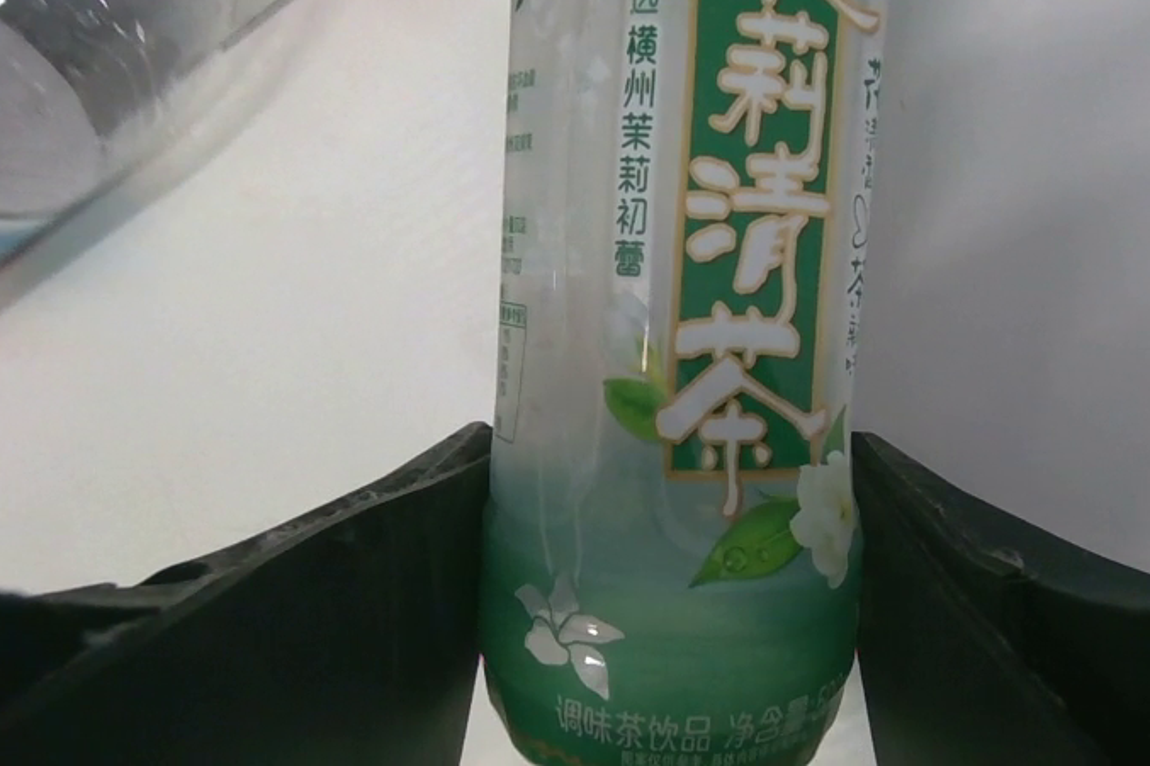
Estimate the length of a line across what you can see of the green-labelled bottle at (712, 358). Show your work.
Real span ~ 5.0 cm
Edge pixels: (499, 348), (855, 365)
Span in the image = sqrt((855 - 499)**2 + (365 - 348)**2) = 356 px
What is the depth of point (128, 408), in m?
0.199
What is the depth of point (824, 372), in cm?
9.7
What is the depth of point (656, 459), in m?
0.094
